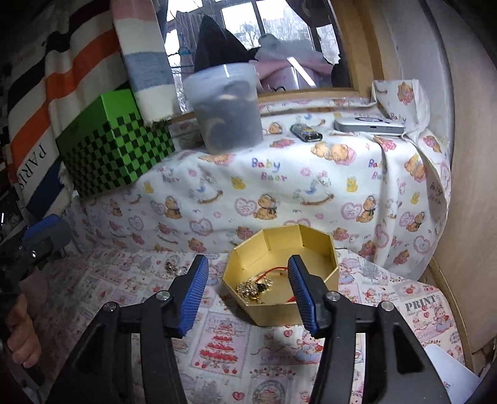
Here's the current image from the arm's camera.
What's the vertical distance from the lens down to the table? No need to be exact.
191 millimeters.
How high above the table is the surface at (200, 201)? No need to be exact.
91 millimeters.
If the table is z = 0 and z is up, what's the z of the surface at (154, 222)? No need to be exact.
61 millimeters.
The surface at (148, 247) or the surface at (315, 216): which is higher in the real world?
The surface at (315, 216).
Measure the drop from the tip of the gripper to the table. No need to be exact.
96 millimeters.
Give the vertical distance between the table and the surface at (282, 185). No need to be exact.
105 millimeters.
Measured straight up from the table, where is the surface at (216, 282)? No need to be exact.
0 millimeters.
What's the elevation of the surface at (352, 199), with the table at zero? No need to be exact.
83 millimeters.
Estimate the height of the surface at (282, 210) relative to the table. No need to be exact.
68 millimeters.
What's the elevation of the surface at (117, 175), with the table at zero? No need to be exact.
156 millimeters.
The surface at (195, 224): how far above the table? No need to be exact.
56 millimeters.
